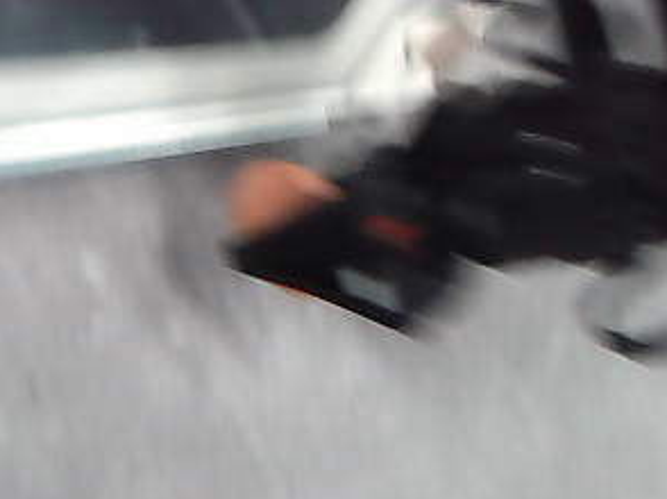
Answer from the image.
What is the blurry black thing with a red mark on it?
It's too blurred to identify, but it looks like a dark, angular object with a small red patch and a pale patch.
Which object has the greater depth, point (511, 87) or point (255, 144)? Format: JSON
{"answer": "point (255, 144)"}
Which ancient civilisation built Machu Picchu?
The Inca
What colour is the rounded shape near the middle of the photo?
The rounded shape is orange.
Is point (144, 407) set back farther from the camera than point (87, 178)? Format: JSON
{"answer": false}
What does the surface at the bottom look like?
It is a plain, pale surface that is streaked by motion blur.
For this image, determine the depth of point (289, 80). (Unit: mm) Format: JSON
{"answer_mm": 490}
